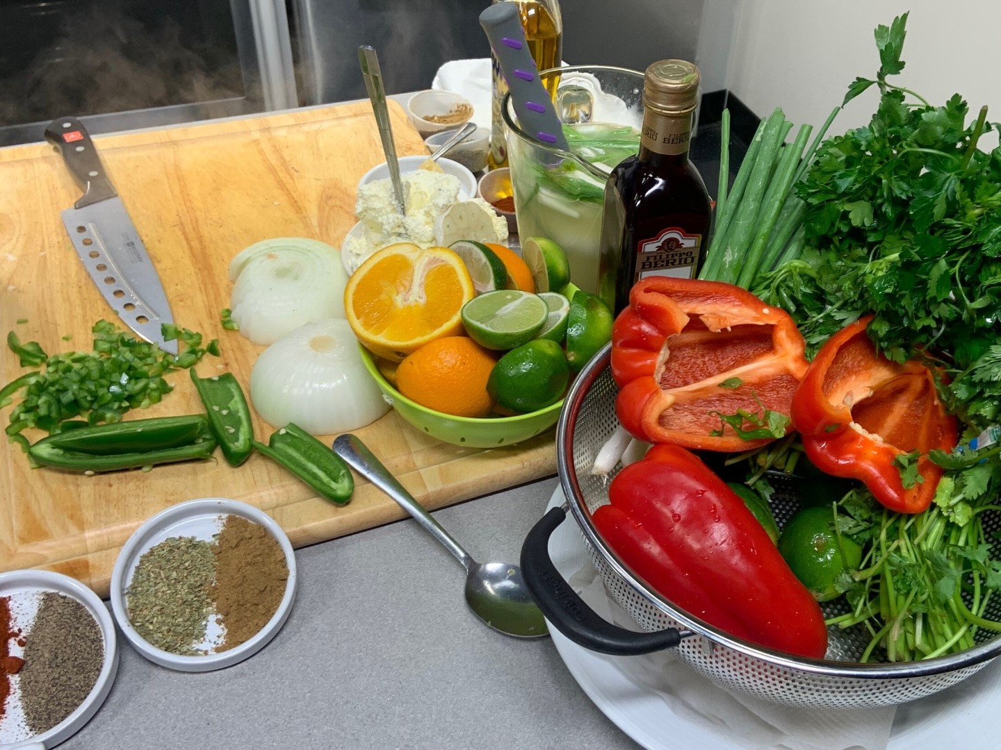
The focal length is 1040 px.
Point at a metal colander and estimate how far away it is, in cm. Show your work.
Position in the image: (719, 645)
Edge pixels: (547, 517), (960, 681)
Apparent size = sqrt((960 - 547)^2 + (681 - 517)^2) = 444 px
True size: about 21.5 cm
Distance from the camera = focal length * true size / apparent size = 1040 * 21.5 / 444 = 50.4 cm
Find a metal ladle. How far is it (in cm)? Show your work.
Position in the image: (482, 579)
Edge pixels: (340, 435), (543, 635)
Apparent size = sqrt((543 - 340)^2 + (635 - 435)^2) = 285 px
True size: about 17.0 cm
Distance from the camera = focal length * true size / apparent size = 1040 * 17.0 / 285 = 62.0 cm
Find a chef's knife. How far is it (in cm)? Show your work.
Position in the image: (110, 238)
Edge pixels: (58, 120), (169, 353)
Apparent size = sqrt((169 - 58)^2 + (353 - 120)^2) = 258 px
True size: about 20.1 cm
Distance from the camera = focal length * true size / apparent size = 1040 * 20.1 / 258 = 81.0 cm
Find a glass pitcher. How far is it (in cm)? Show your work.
Position in the image: (576, 167)
Edge pixels: (574, 282), (598, 66)
Apparent size = sqrt((598 - 574)^2 + (282 - 66)^2) = 217 px
True size: about 15.6 cm
Distance from the camera = focal length * true size / apparent size = 1040 * 15.6 / 217 = 74.8 cm
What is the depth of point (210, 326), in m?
0.770
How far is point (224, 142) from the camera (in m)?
0.937
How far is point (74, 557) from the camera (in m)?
0.622
